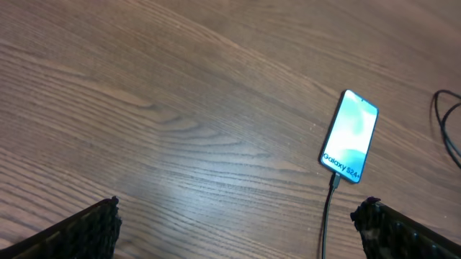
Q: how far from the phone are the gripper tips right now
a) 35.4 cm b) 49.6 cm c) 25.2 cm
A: a) 35.4 cm
